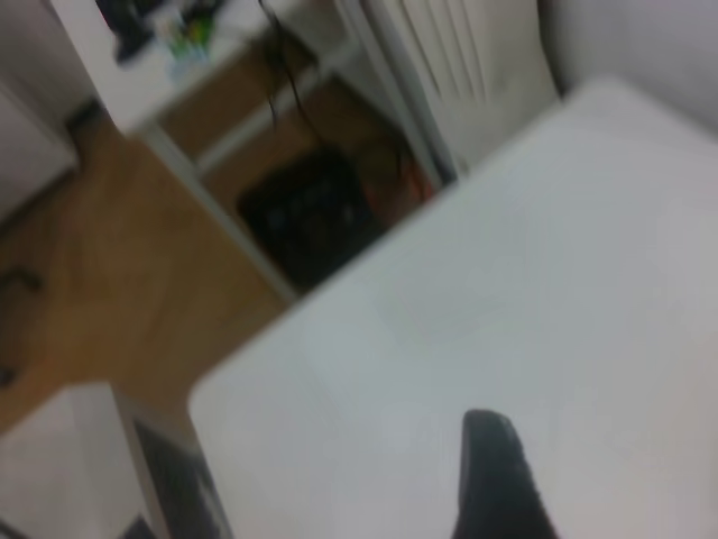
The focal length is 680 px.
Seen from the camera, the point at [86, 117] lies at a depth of 3.04 m.
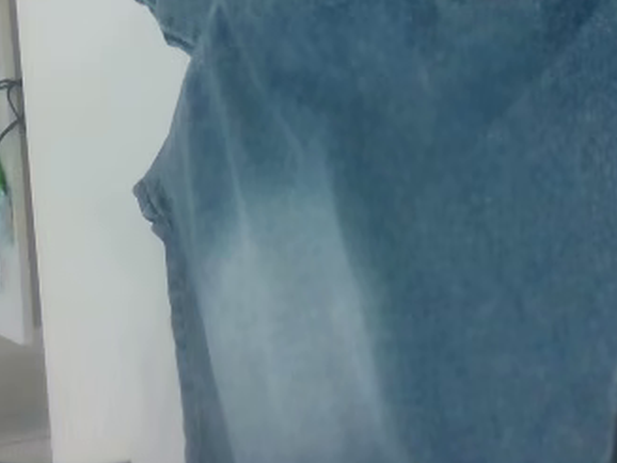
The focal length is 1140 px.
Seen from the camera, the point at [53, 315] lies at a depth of 0.90 m.
